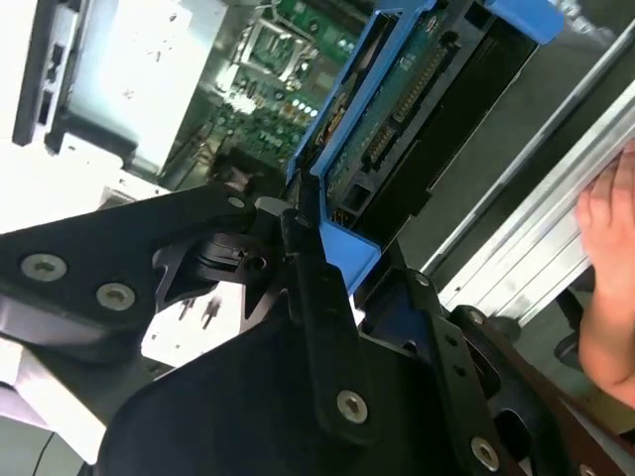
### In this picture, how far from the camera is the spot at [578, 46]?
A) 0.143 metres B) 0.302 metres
B

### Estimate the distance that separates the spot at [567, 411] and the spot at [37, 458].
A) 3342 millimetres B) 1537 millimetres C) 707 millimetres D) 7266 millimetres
B

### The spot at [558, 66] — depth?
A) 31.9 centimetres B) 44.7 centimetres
A

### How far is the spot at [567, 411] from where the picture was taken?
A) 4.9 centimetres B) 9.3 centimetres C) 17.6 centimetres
B

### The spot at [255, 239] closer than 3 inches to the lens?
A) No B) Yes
A

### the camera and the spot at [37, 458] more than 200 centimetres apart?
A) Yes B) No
B

